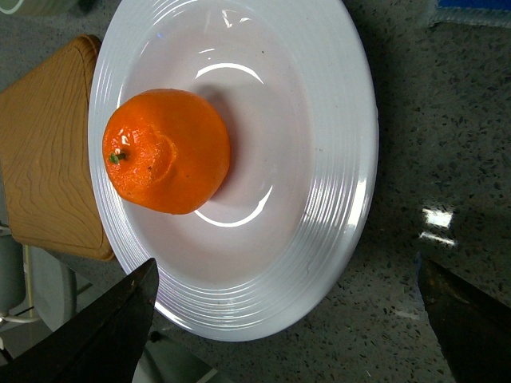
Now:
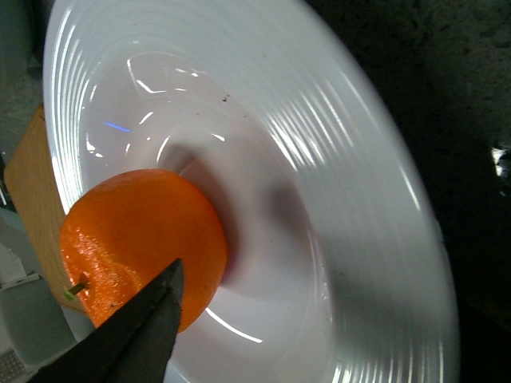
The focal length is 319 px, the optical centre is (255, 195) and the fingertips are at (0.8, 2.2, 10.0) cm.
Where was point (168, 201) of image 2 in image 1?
[203, 112]
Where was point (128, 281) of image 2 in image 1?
[167, 152]
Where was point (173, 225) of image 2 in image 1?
[204, 129]
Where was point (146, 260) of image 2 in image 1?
[184, 141]
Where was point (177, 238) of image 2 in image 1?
[205, 137]
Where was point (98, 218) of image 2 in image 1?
[155, 106]
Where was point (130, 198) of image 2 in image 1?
[179, 101]
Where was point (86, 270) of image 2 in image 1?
[133, 143]
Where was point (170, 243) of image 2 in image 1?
[200, 138]
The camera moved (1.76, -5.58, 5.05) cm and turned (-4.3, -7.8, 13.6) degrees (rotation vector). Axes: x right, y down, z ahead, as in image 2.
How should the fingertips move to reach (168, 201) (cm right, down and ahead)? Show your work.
Match in image 1: (203, 112)
Lens distortion: small
Corrected for the turn = (203, 112) rotated by (4.3, 7.8, -13.6) degrees = (225, 97)
Disparity in y = 97 - 201 = -104 px
Pixels from centre = 97 - 195 = -98 px
Depth = (focal length * move down - pixels from centre * move ahead) / disparity = (319 * (-5.58) - (-98) * 5.05) / (-104) = (-1780.02 - (-494.9)) / (-104) = -1285.12 / (-104) = 12.4 cm
Right of the camera = (x - centre x) * depth / focal length = (168 - 255) * 12.4 / 319 = -3.4 cm
Down from the camera = (y - centre y) * depth / focal length = (201 - 195) * 12.4 / 319 = 0.2 cm
From the fingertips = (right, down, depth) - fingertips = (-3.4, 0.2, 12.4) - (0.8, 2.2, 10.0) = (-4.2, -2.0, 2.4) cm
Would closing now pinch that exact spot? no
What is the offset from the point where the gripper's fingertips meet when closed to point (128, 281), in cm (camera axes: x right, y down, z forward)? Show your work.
Match in image 1: (167, 152)
Lens distortion: small
Corrected for the turn = (167, 152) rotated by (4.3, 7.8, -13.6) degrees = (201, 146)
Disparity in y = 146 - 281 = -135 px
Pixels from centre = 146 - 195 = -49 px
Depth = (focal length * move down - pixels from centre * move ahead) / disparity = (319 * (-5.58) - (-49) * 5.05) / (-135) = (-1780.02 - (-247.45)) / (-135) = -1532.57 / (-135) = 11.4 cm
Right of the camera = (x - centre x) * depth / focal length = (128 - 255) * 11.4 / 319 = -4.5 cm
Down from the camera = (y - centre y) * depth / focal length = (281 - 195) * 11.4 / 319 = 3.1 cm
From the fingertips = (right, down, depth) - fingertips = (-4.5, 3.1, 11.4) - (0.8, 2.2, 10.0) = (-5.3, 0.9, 1.4) cm
Would closing now pinch that exact spot? no
